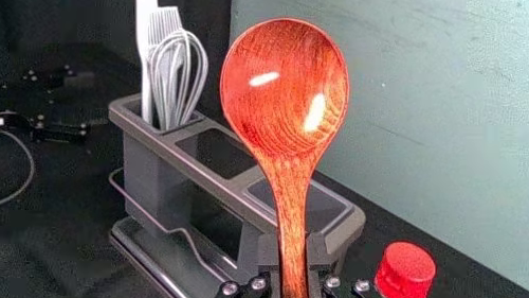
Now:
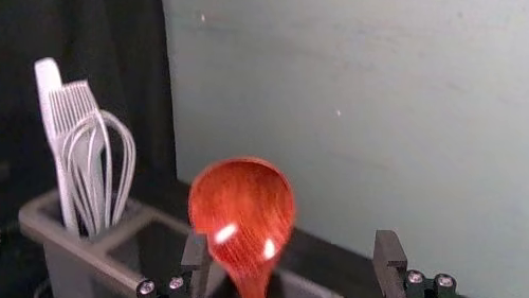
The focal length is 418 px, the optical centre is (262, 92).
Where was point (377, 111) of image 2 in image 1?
[420, 88]
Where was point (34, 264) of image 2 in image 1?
[103, 162]
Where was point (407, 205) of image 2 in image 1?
[435, 181]
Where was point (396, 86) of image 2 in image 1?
[443, 66]
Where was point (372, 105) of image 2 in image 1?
[417, 82]
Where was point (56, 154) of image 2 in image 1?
[145, 61]
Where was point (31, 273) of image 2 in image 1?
[100, 167]
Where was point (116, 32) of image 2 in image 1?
out of view
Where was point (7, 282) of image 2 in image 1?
[82, 171]
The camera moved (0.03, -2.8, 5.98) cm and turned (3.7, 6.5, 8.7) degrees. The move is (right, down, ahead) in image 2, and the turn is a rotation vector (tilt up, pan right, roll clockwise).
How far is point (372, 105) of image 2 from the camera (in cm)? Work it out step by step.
Match in image 1: (417, 82)
Lens distortion: small
Without the rotation = (417, 82) rotated by (-3.7, -6.5, -8.7) degrees = (364, 90)
Shift in y = 90 − 105 = -15 px
Pixels from centre = 90 − 92 = -2 px
Depth = (focal length × move down − pixels from centre × move ahead) ÷ shift = (418 × (-2.8) − (-2) × 5.98) ÷ (-15) = (-1170.4 − (-11.96)) ÷ (-15) = -1158.44 ÷ (-15) = 77.2 cm
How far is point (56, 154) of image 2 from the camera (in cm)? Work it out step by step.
Match in image 1: (145, 61)
Lens distortion: small
Without the rotation = (145, 61) rotated by (-3.7, -6.5, -8.7) degrees = (91, 110)
Shift in y = 110 − 154 = -44 px
Pixels from centre = 110 − 92 = 18 px
Depth = (focal length × move down − pixels from centre × move ahead) ÷ shift = (418 × (-2.8) − 18 × 5.98) ÷ (-44) = (-1170.4 − 107.64) ÷ (-44) = -1278.04 ÷ (-44) = 29.0 cm
